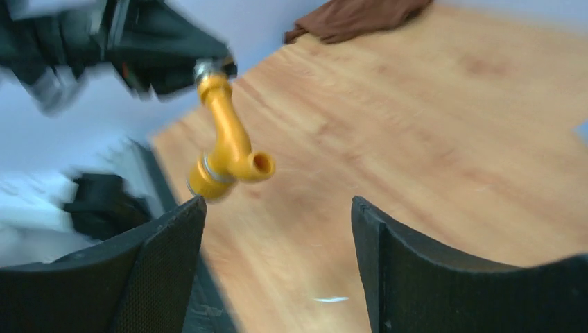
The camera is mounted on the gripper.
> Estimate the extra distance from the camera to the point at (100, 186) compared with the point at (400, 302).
13 in
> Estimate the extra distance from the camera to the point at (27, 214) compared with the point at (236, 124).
6 in
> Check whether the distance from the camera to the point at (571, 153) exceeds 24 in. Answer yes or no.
no
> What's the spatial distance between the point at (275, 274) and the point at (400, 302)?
13 in
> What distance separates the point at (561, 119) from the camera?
15 in
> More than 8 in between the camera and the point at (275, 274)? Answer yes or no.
yes
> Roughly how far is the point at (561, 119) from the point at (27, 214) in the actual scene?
28 in
